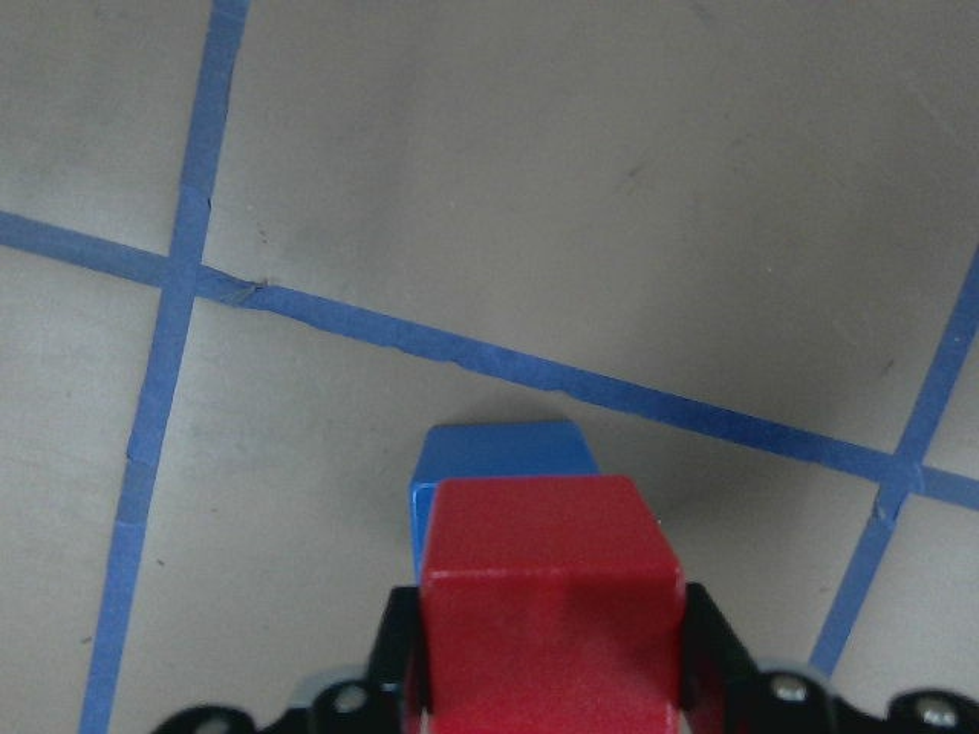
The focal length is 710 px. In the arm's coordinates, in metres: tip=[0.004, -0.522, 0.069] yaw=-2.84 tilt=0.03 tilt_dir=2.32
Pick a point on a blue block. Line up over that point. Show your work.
Blue block: pixel (494, 450)
Spot straight below the gripper: (545, 623)
Error right in the image ≈ -0.010 m
Error up in the image ≈ 0.029 m
Image right, in the arm's axes = (cos(yaw), sin(yaw)) = (cos(-2.84), sin(-2.84)) = (-0.955, -0.297)
Image up, in the arm's axes = (-sin(yaw), cos(yaw)) = (0.297, -0.955)
Move = error right · image right + error up · image up = -0.010 · (-0.955, -0.297) + 0.029 · (0.297, -0.955) = (0.018, -0.025) m
Target = tip + move = (0.004, -0.522) + (0.018, -0.025) = (0.022, -0.547) m
Length of the move = √(0.018² + (-0.025)²) = 0.031 m
Lined up already (within 0.02 m)? 0.031 ≥ 0.02, so no
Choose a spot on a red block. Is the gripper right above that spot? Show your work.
Red block: pixel (552, 577)
Spot straight below the gripper: (545, 623)
Error right in the image ≈ 0.001 m
Error up in the image ≈ 0.022 m
Image right, in the arm's axes = (cos(yaw), sin(yaw)) = (cos(-2.84), sin(-2.84)) = (-0.955, -0.297)
Image up, in the arm's axes = (-sin(yaw), cos(yaw)) = (0.297, -0.955)
Move = error right · image right + error up · image up = 0.001 · (-0.955, -0.297) + 0.022 · (0.297, -0.955) = (0.006, -0.021) m
Target = tip + move = (0.004, -0.522) + (0.006, -0.021) = (0.010, -0.543) m
Length of the move = √(0.006² + (-0.021)²) = 0.022 m
Lined up (within 0.02 m)? 0.022 ≥ 0.02, so no
